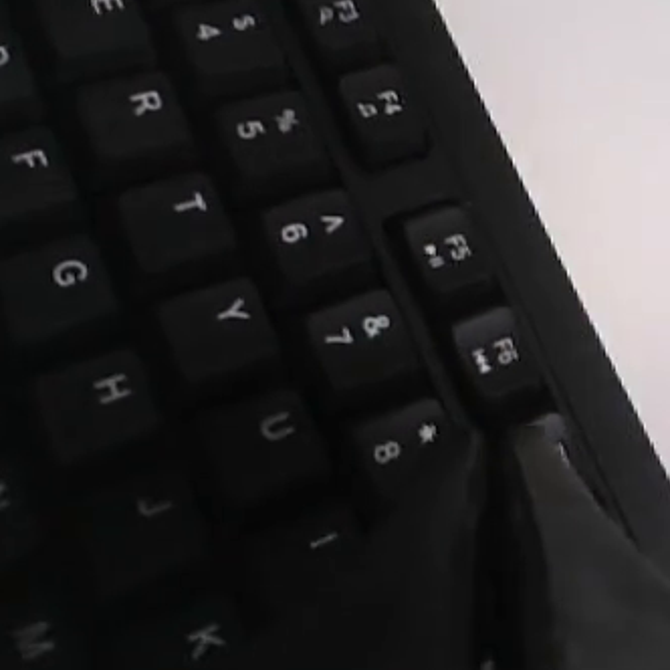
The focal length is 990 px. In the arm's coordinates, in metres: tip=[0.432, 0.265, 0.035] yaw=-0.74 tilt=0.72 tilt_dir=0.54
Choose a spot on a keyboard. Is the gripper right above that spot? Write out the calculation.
Keyboard: pixel (194, 257)
Where the gripper would land: (436, 559)
Error right in the image ≈ -0.039 m
Error up in the image ≈ 0.043 m
Image right, in the arm's axes = (cos(yaw), sin(yaw)) = (cos(-0.74), sin(-0.74)) = (0.738, -0.674)
Image up, in the arm's axes = (-sin(yaw), cos(yaw)) = (0.674, 0.738)
Move = error right × image right + error up × image up = -0.039 × (0.738, -0.674) + 0.043 × (0.674, 0.738) = (0.000, 0.058) m
Target = tip + move = (0.432, 0.265) + (0.000, 0.058) = (0.432, 0.323) m
Length of the move = √(0.000² + 0.058²) = 0.058 m
Lined up (within 0.02 m)? 0.058 ≥ 0.02, so no
